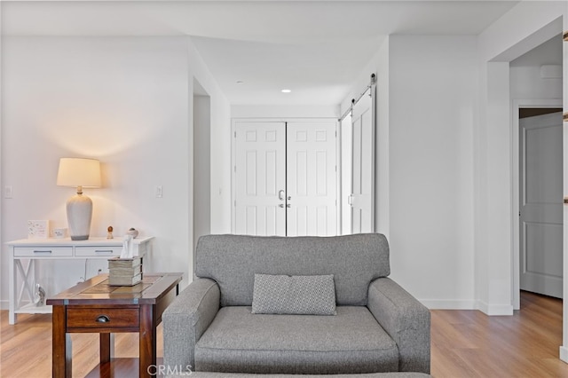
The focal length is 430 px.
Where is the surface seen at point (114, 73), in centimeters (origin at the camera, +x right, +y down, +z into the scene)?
(-161, -110, 412)

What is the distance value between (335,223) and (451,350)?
179 inches

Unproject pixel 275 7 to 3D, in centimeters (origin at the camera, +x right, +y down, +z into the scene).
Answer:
(-7, -146, 350)

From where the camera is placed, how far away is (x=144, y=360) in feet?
6.70

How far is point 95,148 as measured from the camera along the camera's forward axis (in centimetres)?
410

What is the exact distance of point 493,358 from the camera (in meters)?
2.90

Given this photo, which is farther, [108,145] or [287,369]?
[108,145]

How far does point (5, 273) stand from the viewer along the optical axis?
4102mm

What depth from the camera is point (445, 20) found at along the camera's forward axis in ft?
12.5

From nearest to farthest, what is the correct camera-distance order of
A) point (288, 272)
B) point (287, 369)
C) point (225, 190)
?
point (287, 369)
point (288, 272)
point (225, 190)

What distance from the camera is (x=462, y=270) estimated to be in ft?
13.6

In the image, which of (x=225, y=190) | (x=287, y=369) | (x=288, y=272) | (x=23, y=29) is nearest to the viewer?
(x=287, y=369)

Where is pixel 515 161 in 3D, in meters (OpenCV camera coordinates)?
(2.29, -0.27, 4.30)

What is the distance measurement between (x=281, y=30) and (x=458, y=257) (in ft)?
8.88

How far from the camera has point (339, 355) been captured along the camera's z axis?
74.4 inches

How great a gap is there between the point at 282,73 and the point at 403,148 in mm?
2102

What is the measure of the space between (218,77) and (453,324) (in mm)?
4007

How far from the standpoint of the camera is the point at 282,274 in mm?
2529

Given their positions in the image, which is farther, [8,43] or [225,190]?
[225,190]

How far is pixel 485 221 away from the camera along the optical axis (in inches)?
158

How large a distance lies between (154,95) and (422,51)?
2.59 metres

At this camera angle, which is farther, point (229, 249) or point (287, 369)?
point (229, 249)

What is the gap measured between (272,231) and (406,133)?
154 inches
